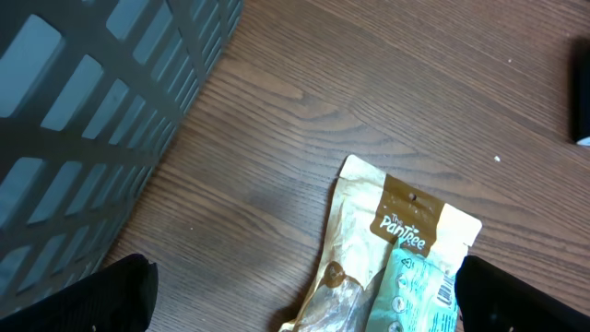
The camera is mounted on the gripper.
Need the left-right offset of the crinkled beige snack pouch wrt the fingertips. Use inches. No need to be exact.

3 in right

